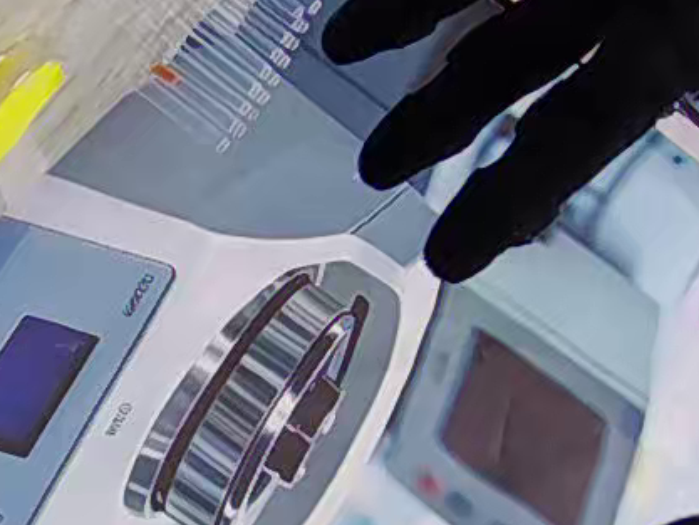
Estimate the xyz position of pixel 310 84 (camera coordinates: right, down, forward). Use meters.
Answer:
(-0.050, -0.196, 1.093)

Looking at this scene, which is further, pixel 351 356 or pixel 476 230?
pixel 351 356

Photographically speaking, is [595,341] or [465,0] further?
[595,341]

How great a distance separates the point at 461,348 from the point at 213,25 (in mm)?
439

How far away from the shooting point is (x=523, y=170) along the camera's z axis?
24.8cm

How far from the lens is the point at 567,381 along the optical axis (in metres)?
1.035

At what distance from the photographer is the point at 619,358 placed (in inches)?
43.58

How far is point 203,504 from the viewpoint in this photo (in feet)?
2.278

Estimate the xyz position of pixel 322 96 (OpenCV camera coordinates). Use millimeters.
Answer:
(-37, -181, 1089)

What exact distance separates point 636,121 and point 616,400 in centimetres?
85.9

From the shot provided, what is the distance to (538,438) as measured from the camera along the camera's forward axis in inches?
37.80

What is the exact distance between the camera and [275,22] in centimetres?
112.1

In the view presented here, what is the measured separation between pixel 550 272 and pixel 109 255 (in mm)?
538

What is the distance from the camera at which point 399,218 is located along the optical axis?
1.035m

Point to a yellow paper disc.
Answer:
(0, 121)

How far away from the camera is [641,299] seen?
1200mm

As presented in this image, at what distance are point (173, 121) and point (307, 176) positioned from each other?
0.500ft

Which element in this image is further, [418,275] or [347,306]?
[418,275]
